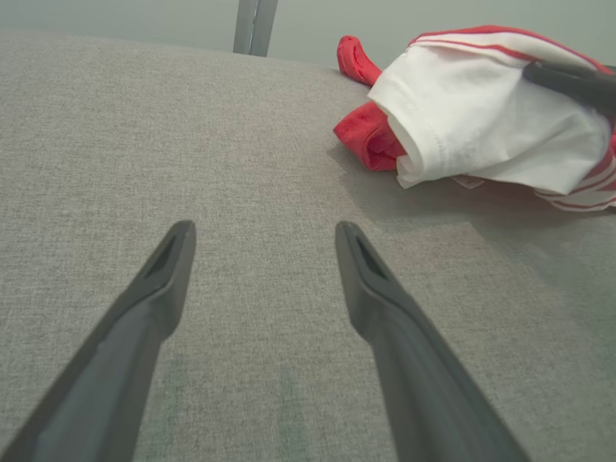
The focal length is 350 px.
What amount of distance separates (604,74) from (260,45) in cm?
63.7

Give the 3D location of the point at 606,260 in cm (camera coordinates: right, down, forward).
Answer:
(21.5, 2.1, 28.0)

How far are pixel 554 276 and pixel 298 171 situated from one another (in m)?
0.18

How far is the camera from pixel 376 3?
69.8 cm

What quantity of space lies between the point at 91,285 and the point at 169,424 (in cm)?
6.9

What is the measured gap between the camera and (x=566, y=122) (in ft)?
0.67

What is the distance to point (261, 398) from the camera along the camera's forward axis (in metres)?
0.15

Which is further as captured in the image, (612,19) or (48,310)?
(612,19)

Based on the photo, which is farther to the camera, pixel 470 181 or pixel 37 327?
pixel 470 181

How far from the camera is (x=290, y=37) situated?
0.70 meters

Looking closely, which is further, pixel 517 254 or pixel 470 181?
pixel 470 181

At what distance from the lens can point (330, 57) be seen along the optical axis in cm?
75.1

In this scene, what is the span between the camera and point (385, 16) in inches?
28.54

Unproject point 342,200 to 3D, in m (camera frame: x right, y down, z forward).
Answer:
(0.022, -0.020, 0.233)

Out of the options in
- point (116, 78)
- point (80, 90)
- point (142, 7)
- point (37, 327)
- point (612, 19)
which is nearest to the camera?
point (37, 327)

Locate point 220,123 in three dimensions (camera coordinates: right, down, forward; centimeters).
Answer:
(-6.6, -8.2, 25.6)

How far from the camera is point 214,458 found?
0.423 feet

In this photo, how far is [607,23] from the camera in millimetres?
892

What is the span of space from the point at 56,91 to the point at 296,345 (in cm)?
24.9

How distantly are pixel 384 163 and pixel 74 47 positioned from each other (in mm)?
311

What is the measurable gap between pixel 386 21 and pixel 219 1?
1.143ft

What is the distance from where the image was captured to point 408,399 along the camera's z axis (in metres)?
0.07

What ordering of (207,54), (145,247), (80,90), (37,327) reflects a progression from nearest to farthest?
(37,327) → (145,247) → (80,90) → (207,54)
